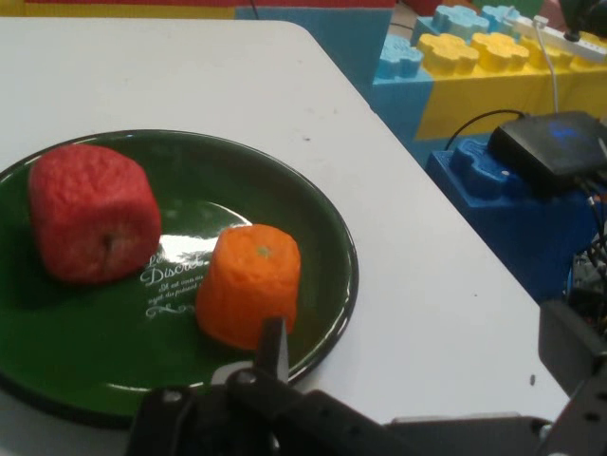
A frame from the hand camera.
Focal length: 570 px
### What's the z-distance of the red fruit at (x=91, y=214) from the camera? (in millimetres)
295 millimetres

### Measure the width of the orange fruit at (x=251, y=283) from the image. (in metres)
0.052 metres

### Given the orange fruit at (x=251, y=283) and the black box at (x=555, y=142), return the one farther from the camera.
the black box

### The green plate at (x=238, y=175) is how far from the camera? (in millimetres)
407 millimetres

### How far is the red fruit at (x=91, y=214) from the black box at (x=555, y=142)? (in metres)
0.835 metres

